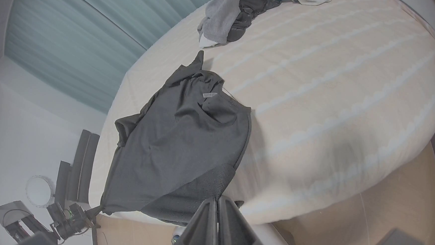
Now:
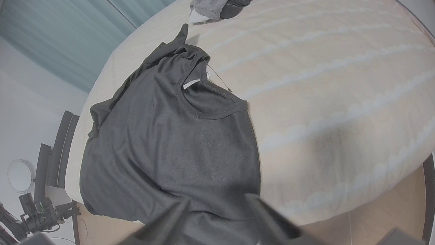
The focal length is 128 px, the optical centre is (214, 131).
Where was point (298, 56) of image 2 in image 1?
[296, 73]
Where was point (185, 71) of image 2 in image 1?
[204, 92]
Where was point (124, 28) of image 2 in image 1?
[132, 48]
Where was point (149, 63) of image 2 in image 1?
[170, 84]
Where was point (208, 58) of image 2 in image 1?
[222, 81]
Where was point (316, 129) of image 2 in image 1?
[313, 133]
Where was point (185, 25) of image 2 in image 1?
[201, 52]
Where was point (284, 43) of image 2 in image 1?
[284, 62]
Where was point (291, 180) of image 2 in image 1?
[297, 173]
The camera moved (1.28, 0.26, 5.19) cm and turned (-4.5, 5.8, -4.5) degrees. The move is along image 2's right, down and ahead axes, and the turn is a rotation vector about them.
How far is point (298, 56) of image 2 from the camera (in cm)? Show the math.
In image 1: (296, 73)
Lens distortion: too large to triangulate
Estimated depth ~ 15.9 cm
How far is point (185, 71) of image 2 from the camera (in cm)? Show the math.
In image 1: (204, 92)
Lens distortion: too large to triangulate
Estimated depth ~ 25.0 cm
